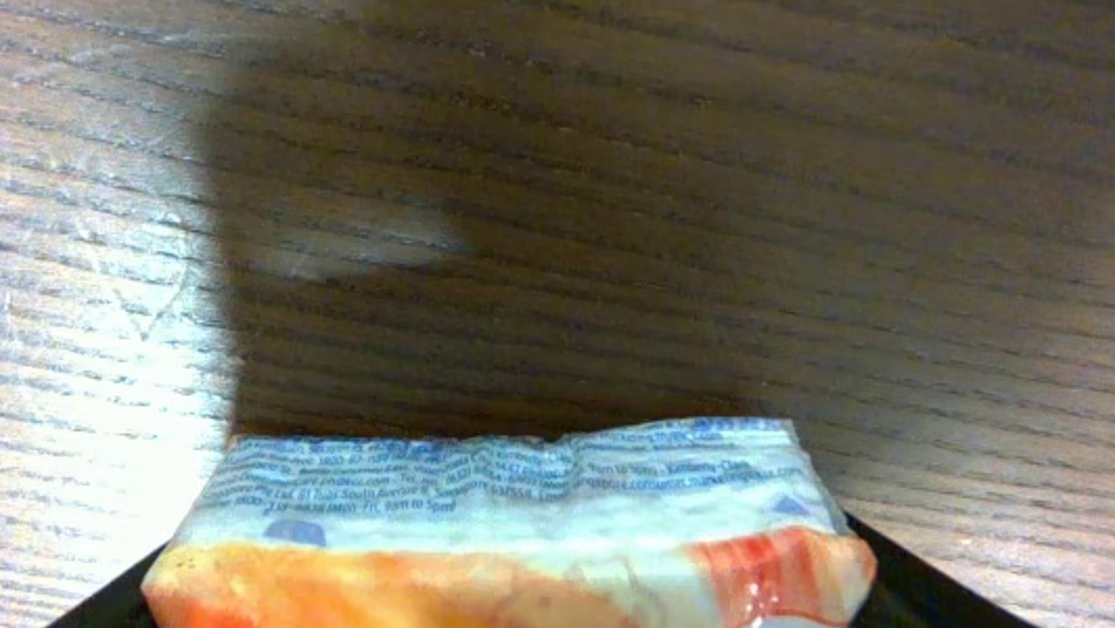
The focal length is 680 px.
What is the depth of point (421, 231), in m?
0.078
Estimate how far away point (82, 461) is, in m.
0.092
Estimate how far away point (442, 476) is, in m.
0.077
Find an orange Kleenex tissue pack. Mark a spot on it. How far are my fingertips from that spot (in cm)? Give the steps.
Where the fingertips would meet: at (486, 550), depth ≈ 9.5 cm
Orange Kleenex tissue pack: at (634, 551), depth ≈ 6.5 cm
Forward = object depth - fingertip depth = 6.5 - 9.5 = -3.0 cm
Right of the fingertips ≈ 1.4 cm
Down from the fingertips ≈ -1.1 cm
Distance = √(forward² + right² + down²) = √((-3.0)² + 1.4² + (-1.1)²) = 3.5 cm
